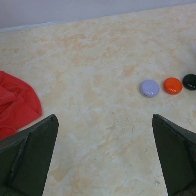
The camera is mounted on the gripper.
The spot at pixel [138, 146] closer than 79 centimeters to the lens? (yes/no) yes
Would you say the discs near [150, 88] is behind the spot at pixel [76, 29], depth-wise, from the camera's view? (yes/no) no
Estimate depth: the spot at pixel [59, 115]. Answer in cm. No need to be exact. 39 centimeters
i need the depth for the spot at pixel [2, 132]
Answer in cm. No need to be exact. 35 centimeters
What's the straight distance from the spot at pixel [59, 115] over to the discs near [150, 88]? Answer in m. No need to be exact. 0.24 meters
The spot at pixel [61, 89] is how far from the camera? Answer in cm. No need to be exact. 42 centimeters
